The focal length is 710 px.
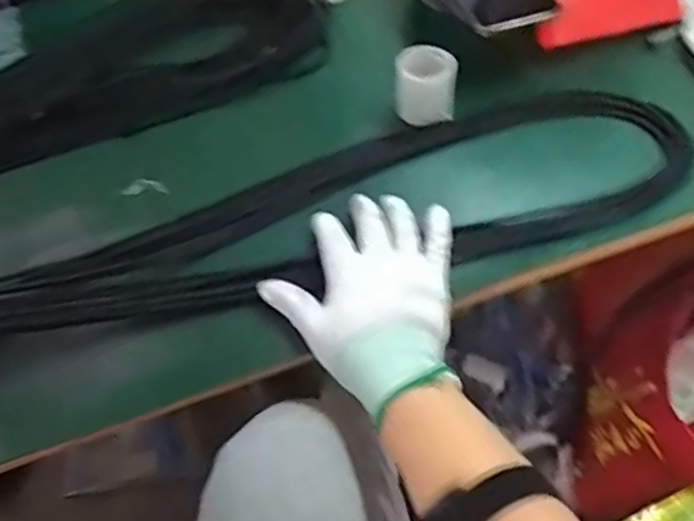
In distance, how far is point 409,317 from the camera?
466 millimetres

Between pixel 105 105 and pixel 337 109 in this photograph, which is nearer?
pixel 105 105

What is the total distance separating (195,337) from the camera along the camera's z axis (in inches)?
20.74

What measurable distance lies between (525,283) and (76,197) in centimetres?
36.4

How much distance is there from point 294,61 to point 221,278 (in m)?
0.239

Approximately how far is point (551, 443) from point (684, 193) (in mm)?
351

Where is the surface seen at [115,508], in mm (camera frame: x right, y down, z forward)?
(-289, 307, 894)

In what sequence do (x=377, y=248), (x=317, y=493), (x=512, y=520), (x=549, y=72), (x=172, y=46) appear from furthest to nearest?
(x=172, y=46) > (x=549, y=72) > (x=377, y=248) > (x=317, y=493) > (x=512, y=520)

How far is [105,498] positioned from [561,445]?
554 millimetres

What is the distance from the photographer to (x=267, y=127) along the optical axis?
26.93 inches

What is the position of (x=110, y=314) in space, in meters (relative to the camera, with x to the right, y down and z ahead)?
(-0.167, 0.038, 0.501)

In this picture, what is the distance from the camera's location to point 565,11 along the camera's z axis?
2.069ft

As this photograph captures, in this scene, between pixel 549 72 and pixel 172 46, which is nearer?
pixel 549 72

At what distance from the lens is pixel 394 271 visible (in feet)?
1.613

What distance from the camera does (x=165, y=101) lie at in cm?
64.0

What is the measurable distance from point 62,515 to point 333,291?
605 millimetres

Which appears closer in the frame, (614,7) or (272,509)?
(272,509)

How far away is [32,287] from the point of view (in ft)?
1.650

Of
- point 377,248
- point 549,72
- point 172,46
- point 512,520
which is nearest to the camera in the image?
point 512,520

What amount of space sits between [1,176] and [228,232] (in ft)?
0.743

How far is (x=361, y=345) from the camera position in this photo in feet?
1.487

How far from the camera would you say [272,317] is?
526 mm

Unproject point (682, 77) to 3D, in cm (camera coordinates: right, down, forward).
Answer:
(29.3, -16.0, 61.8)
